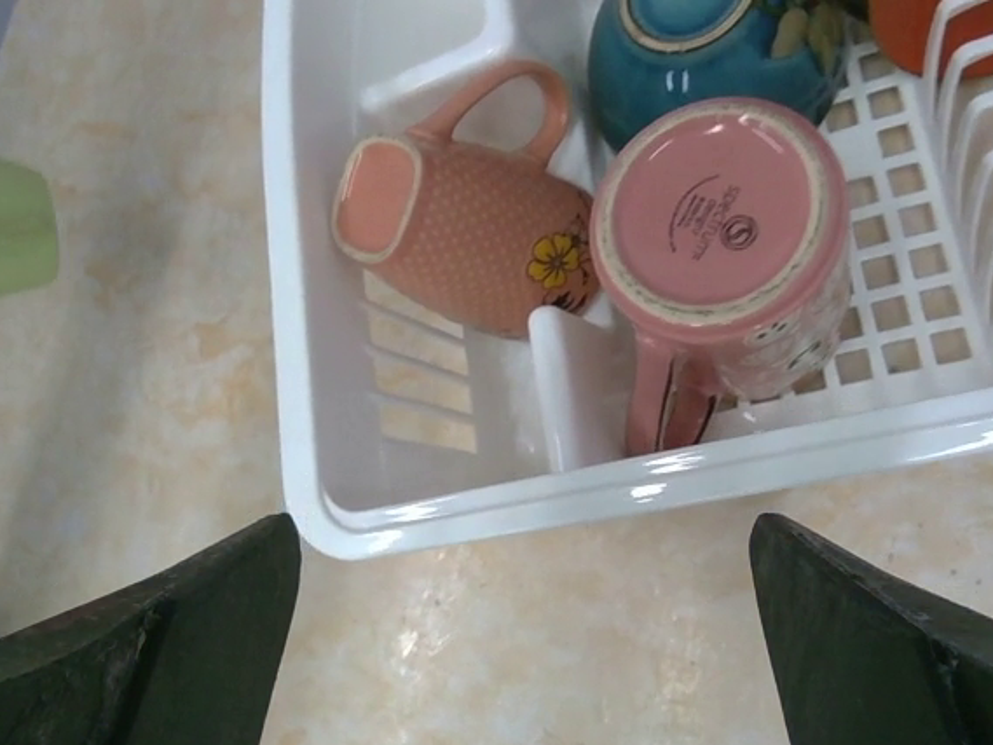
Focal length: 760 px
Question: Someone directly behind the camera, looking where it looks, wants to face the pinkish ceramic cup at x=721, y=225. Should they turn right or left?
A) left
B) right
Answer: B) right

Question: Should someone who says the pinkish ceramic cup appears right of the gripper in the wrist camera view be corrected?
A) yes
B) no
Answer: B) no

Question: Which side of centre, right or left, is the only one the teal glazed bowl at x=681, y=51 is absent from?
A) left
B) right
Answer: A) left

